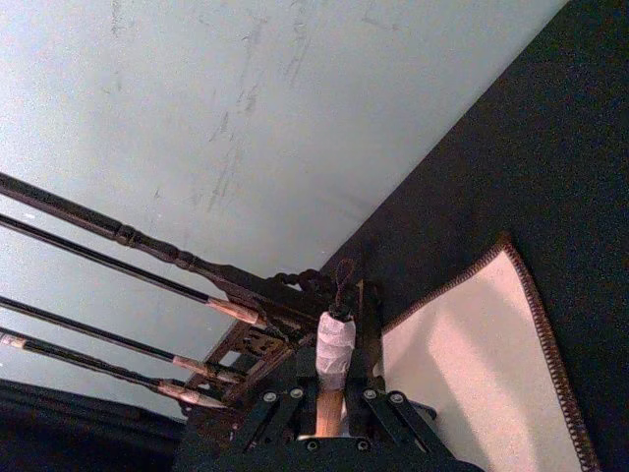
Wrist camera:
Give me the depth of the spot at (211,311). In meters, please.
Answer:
0.62 meters
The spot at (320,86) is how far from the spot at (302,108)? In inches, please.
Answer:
1 inch
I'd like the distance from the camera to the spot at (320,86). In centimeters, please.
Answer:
33 centimeters
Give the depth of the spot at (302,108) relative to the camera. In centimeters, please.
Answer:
35 centimeters
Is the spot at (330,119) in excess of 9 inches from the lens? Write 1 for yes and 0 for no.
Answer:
1
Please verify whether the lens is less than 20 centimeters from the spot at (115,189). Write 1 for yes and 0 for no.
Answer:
0
